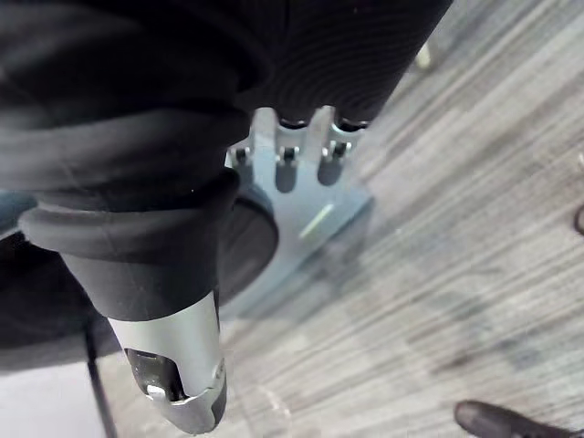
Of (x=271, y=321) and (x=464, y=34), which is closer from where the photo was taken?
(x=464, y=34)

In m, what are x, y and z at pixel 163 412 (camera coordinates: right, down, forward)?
(-0.039, 0.060, 0.090)

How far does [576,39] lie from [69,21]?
2.378 ft

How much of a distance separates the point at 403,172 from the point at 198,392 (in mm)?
630

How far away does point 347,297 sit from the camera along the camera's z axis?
695 mm

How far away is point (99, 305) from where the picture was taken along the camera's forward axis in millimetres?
71

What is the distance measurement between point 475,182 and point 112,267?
0.637 m

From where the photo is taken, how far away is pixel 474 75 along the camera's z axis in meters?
0.538

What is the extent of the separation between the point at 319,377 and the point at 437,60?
0.793 m

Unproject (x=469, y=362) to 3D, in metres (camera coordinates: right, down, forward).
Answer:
(0.364, 0.261, 0.542)

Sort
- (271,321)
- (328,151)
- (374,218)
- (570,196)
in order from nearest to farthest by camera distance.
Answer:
(328,151) < (570,196) < (374,218) < (271,321)

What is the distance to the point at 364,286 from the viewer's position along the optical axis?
2.193ft

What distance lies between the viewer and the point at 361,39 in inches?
2.46

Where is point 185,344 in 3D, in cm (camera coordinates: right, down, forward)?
(-2.8, 3.3, 7.9)

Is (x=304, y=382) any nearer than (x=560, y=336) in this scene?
No

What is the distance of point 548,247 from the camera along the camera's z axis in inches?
18.70

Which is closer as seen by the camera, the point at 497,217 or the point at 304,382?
the point at 497,217

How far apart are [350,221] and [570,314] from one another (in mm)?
423

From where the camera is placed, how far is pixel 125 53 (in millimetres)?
40

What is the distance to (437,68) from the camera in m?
0.576

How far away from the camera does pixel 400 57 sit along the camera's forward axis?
0.221 feet

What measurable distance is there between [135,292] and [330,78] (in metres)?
0.074

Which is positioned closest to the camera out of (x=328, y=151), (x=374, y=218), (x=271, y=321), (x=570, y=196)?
(x=328, y=151)
